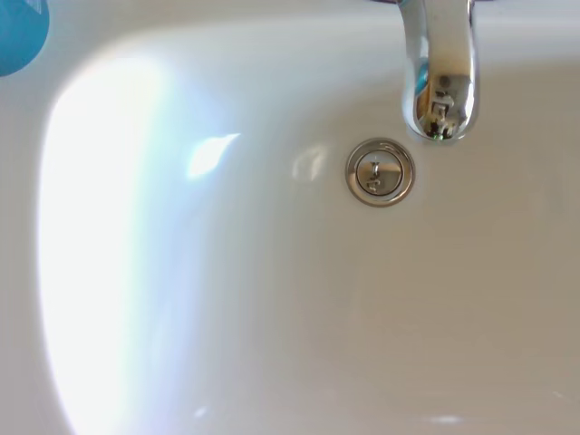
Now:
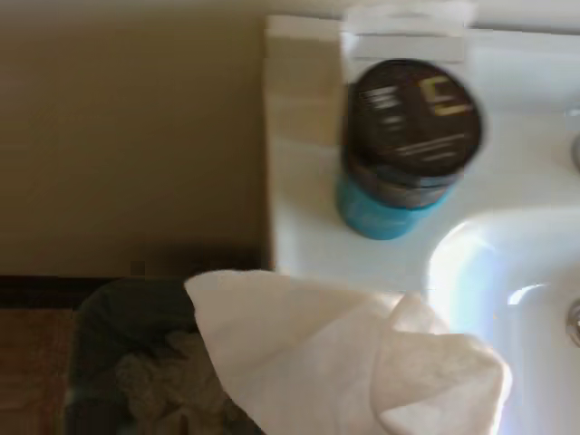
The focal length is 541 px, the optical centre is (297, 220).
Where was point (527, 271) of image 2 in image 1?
[261, 102]
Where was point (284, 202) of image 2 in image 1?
out of view
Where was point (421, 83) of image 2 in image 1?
out of view
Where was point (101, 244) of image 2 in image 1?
out of view
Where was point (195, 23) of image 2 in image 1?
out of view
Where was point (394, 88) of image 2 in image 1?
out of view
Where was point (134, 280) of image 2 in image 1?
out of view
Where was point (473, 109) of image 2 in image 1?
out of view
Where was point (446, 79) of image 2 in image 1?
out of view
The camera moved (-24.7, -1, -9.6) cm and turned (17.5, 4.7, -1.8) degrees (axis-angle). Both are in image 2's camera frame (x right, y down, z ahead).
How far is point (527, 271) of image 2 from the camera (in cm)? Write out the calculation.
Match in image 1: (261, 102)
Lens distortion: small
Without the rotation = (261, 102) rotated by (-17.5, -4.7, 1.8) degrees = (218, 267)
Parallax in x = 218 - 527 = -309 px
Pixels from centre = 218 - 297 = -79 px
Depth = (focal length × move right - pixels from centre × move ahead) / parallax = (541 × (-24.7) - (-79) × (-9.6)) / (-309) = (-13362.7 - 758.4) / (-309) = -14121.1 / (-309) = 45.7 cm
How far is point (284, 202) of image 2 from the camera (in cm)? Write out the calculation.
Match in image 1: out of view, so can't triangulate
Depth ≈ 39.4 cm
